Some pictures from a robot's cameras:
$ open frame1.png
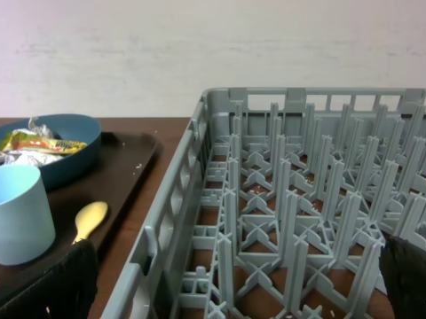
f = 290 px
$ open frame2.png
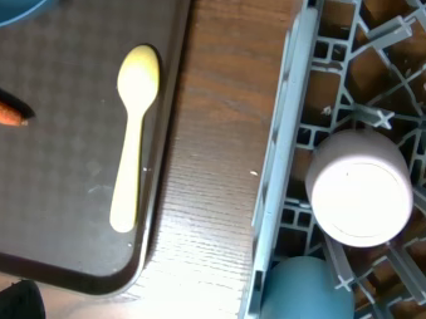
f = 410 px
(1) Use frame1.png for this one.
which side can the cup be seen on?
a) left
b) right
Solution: a
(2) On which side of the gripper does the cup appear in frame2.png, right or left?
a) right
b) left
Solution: a
